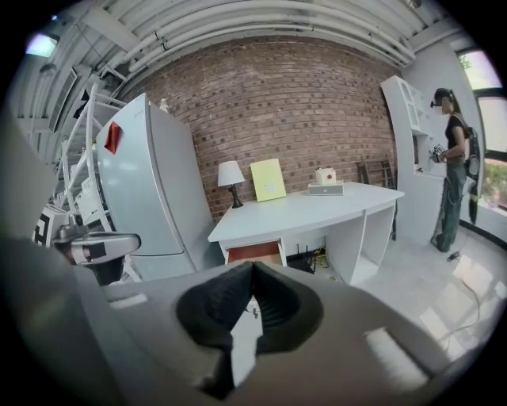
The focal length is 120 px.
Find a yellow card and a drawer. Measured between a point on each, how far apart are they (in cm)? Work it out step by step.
Yellow card: at (267, 180), depth ≈ 96.2 cm
Drawer: at (255, 254), depth ≈ 66.7 cm
Offset across the image ≈ 49.1 cm
Depth offset = 96.2 - 66.7 = 29.5 cm
Total distance = √(offset across the image² + depth offset²) = √(49.1² + 29.5²) = 57.3 cm
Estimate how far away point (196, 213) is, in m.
0.806
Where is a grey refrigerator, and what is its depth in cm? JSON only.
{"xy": [151, 190], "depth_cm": 45.2}
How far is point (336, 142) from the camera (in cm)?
95.2
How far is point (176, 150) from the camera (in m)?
0.649
